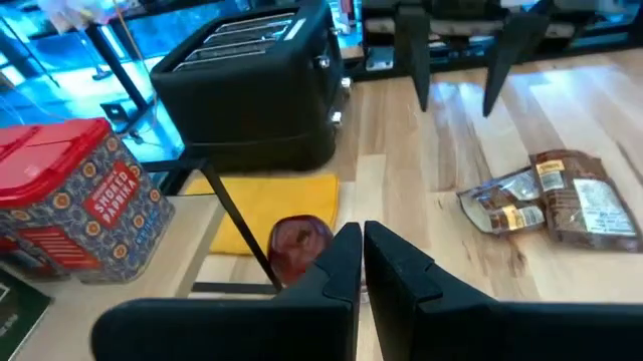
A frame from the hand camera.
Prompt: How far away does the point at column 348, row 265 sit from the point where this was shot?
A: 14.2 inches B: 8.3 inches C: 2.9 inches D: 4.9 inches
Response: C: 2.9 inches

Prompt: So how far away from us is the packets seen at column 553, row 201 in this picture?
A: 21.5 inches B: 13.1 inches
Response: B: 13.1 inches

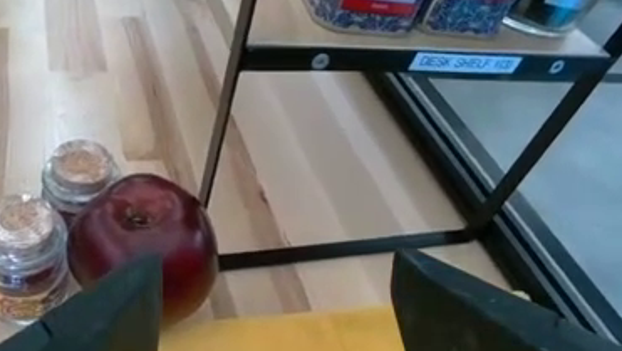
Prompt: How far away does the red apple seen at column 141, row 239 sit from the point where this was shot?
A: 8.7 inches B: 4.6 inches
Response: A: 8.7 inches

Prompt: So how far away from us is the point at column 327, row 83 in this picture?
A: 9.3 inches B: 4.6 inches C: 18.9 inches D: 38.3 inches
Response: C: 18.9 inches

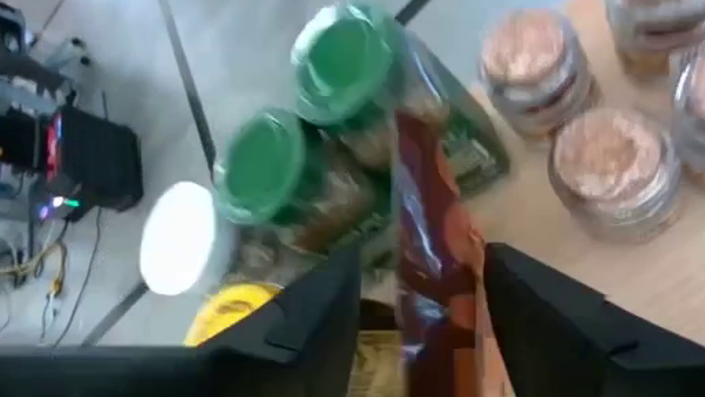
Prompt: How far away does the point at column 522, row 247 sit from the point where this was shot?
A: 7.7 inches B: 4.6 inches
Response: A: 7.7 inches

Prompt: So how far away from us is the point at column 505, row 212 in this picture?
A: 4.3 inches B: 8.1 inches
Response: B: 8.1 inches

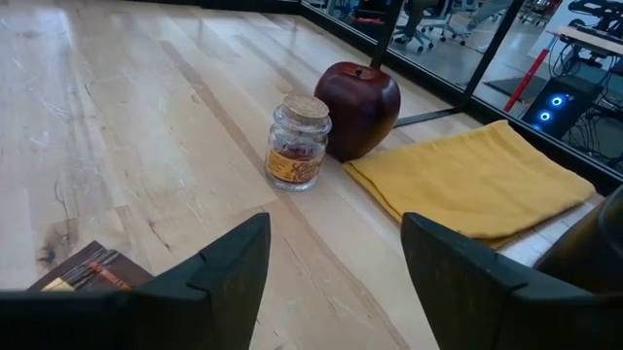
Prompt: How far away does the point at column 513, row 305 sit from the point where this was shot?
A: 1.6 inches B: 4.7 inches C: 3.2 inches D: 2.2 inches
Response: D: 2.2 inches

Prompt: So how far away from us is the yellow cloth seen at column 478, row 180 in this picture?
A: 3.3 inches B: 7.4 inches C: 11.0 inches D: 5.0 inches
Response: C: 11.0 inches

